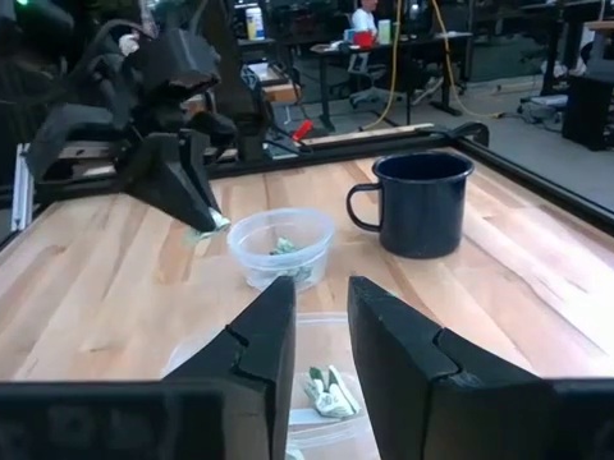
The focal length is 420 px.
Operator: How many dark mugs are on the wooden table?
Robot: One
Operator: Depth reading at the spot at pixel column 214, row 311? Give it in centimetres. No need to be exact.
Robot: about 39 centimeters
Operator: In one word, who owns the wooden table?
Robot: Unknown
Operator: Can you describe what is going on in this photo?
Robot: Two robot grippers are working over a light wooden table, one in the foreground and one on the left holding a small white and green item. On the table are clear plastic containers and a dark mug. Behind it is a workspace with desks, cables and a person in the background.
